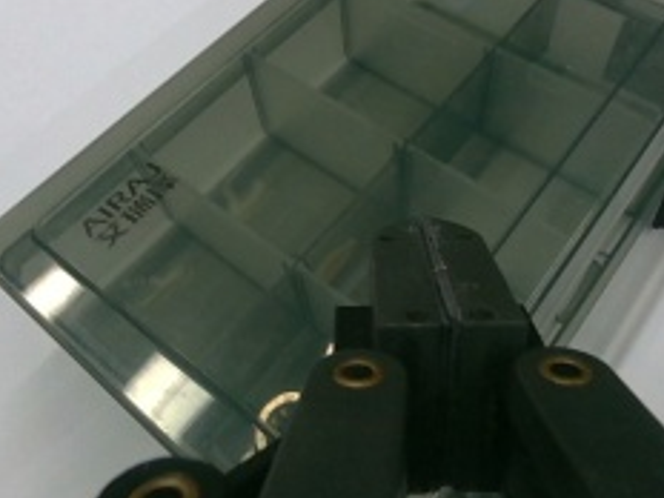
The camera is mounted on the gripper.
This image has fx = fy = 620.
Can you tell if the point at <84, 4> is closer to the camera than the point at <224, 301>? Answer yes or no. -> no
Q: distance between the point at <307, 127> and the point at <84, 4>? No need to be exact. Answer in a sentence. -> It comes to 145 mm.
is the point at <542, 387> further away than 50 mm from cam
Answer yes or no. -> yes
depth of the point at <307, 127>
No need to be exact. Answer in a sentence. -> It's roughly 208 mm from the lens.
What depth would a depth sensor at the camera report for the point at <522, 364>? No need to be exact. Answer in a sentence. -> The point at <522, 364> sits about 73 mm away.
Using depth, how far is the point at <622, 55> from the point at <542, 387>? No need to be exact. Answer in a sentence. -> The distance is about 184 mm.
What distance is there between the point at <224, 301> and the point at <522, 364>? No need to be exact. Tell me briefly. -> About 142 mm, straight-line.
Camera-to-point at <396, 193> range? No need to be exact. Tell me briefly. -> 190 mm from the camera.
